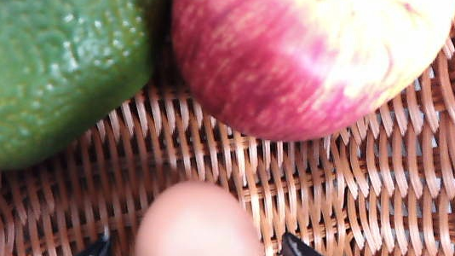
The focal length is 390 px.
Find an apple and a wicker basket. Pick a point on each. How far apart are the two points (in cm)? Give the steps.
Apple: at (295, 40), depth ≈ 8.0 cm
Wicker basket: at (371, 194), depth ≈ 14.9 cm
Difference across the image ≈ 6.0 cm
Depth difference = 14.9 - 8.0 = 6.9 cm
Straight-line distance = sqrt(difference across the image^2 + depth difference^2) = sqrt(6.0^2 + 6.9^2) = 9.1 cm
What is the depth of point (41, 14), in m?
0.088
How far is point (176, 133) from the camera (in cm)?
15.0
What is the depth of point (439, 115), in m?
0.124
